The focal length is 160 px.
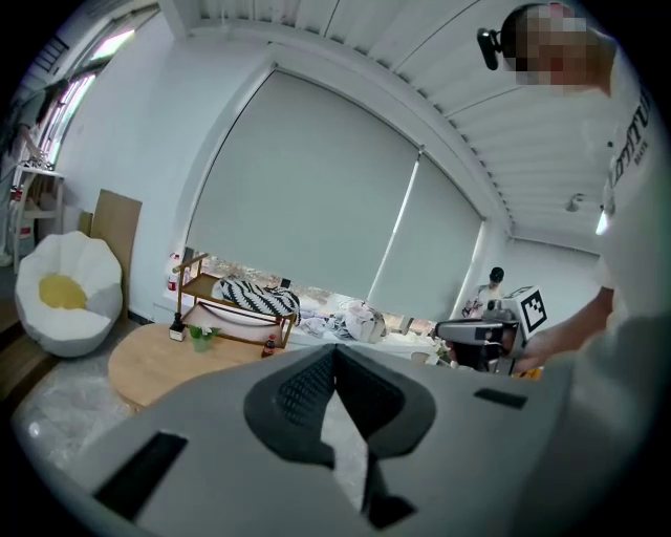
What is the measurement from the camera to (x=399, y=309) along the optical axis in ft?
5.85

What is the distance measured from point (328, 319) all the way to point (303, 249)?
77.0cm

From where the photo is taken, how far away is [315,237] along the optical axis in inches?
51.47

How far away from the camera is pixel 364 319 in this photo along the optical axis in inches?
57.08

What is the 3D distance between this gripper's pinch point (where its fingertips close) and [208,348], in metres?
0.91

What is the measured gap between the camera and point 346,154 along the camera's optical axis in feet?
4.01

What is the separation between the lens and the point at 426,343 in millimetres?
1873

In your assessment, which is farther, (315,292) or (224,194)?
(315,292)

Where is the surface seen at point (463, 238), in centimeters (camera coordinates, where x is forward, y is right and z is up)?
(191.5, 188.2, 42.4)

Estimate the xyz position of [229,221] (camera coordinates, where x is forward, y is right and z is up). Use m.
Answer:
(1.075, -0.820, 0.357)

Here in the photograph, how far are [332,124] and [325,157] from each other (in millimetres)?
354

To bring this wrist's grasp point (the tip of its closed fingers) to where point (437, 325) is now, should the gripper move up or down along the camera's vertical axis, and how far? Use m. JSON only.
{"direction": "down", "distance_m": 0.043}

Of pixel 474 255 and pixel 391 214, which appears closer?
pixel 391 214

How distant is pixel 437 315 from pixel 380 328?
4.002ft

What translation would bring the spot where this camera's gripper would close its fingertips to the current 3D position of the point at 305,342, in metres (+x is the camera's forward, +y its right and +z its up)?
(1.164, -0.257, -0.590)

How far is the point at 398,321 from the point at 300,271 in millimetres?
1578

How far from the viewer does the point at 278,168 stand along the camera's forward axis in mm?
1096

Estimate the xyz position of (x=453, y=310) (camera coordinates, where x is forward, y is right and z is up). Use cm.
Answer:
(215.8, 191.4, -70.0)

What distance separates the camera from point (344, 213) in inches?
52.56

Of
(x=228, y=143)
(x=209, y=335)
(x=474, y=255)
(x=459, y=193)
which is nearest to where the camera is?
(x=209, y=335)

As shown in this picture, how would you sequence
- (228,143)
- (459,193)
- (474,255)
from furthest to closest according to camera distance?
(474,255)
(459,193)
(228,143)

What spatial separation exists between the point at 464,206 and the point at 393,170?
135.5 cm

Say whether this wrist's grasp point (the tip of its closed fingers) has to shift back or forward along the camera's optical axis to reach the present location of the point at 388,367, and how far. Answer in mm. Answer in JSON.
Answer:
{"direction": "back", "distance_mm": 37}

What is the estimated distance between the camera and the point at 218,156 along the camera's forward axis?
92.9 cm

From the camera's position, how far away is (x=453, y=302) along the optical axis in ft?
6.97

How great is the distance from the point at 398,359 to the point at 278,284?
1396 millimetres

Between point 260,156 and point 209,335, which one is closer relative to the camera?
point 209,335
